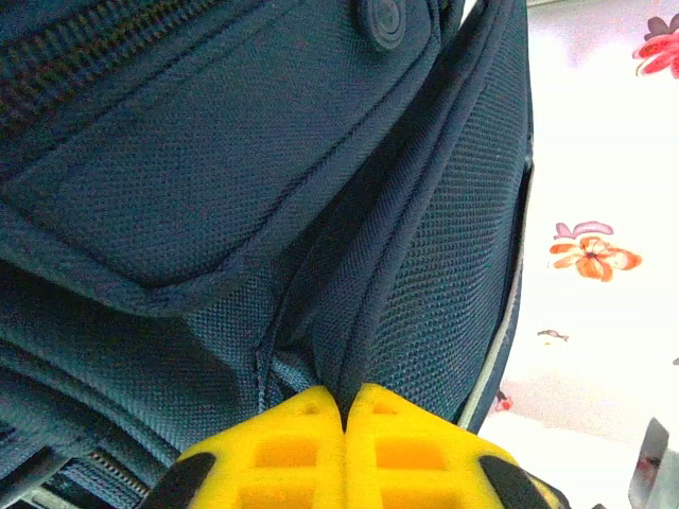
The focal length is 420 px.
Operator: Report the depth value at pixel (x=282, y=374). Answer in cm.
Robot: Maybe 9.8 cm.
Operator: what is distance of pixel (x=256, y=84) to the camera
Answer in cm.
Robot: Depth: 8.0 cm.
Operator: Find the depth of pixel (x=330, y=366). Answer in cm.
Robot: It's roughly 8.6 cm from the lens.
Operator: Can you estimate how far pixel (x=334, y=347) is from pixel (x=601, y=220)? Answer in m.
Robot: It's about 0.611 m.
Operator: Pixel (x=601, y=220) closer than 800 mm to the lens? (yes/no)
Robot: Yes.
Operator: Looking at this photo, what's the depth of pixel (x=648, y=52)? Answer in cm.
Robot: Roughly 52.9 cm from the viewpoint.
